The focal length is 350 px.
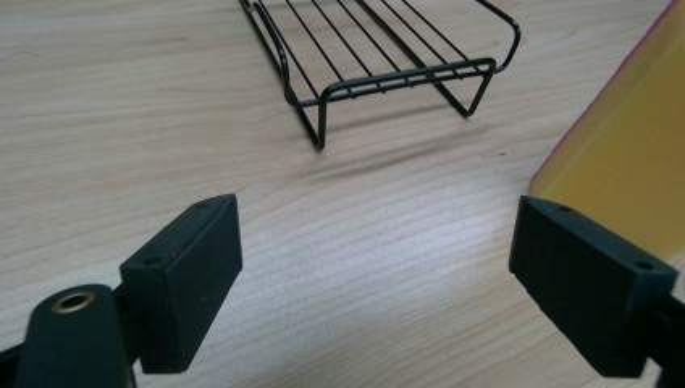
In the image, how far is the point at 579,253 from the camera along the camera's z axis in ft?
0.237

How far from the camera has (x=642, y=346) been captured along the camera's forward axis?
64mm

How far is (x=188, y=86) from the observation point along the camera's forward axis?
225 mm

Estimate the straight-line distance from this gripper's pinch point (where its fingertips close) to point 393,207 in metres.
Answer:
0.073

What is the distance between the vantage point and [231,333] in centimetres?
13.7

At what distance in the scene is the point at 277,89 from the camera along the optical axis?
233 millimetres

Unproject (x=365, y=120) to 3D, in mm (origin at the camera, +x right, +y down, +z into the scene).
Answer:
(16, -47, 224)

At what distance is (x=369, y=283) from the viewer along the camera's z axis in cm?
15.6

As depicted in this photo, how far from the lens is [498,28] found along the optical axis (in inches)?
12.68

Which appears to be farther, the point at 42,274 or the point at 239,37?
the point at 239,37

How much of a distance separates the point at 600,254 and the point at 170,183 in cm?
17.6

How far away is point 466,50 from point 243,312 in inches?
10.54

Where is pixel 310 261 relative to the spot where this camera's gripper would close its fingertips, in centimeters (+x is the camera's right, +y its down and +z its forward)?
(-2.4, 2.4, 4.7)

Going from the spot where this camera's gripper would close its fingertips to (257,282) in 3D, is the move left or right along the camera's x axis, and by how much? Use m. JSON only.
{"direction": "left", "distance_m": 0.047}

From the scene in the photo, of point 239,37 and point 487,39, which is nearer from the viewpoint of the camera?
point 239,37

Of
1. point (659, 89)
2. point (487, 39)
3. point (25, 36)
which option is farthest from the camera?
point (487, 39)

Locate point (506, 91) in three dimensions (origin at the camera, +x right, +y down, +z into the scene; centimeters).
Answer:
(12.4, -7.7, 26.1)

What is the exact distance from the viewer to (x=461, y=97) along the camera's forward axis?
249 millimetres

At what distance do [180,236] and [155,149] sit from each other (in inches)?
5.47

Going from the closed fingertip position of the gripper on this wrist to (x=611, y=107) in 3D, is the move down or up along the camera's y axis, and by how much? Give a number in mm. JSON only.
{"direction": "up", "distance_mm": 41}

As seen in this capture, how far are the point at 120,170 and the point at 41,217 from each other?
0.038 m

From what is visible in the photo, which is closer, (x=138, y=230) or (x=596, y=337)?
(x=596, y=337)

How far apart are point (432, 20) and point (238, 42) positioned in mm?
177

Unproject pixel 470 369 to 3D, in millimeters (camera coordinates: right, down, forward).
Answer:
(52, 70, 138)

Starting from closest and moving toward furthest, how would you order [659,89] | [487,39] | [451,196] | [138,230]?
1. [659,89]
2. [138,230]
3. [451,196]
4. [487,39]

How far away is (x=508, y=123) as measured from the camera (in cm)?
23.7

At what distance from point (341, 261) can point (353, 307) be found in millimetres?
22
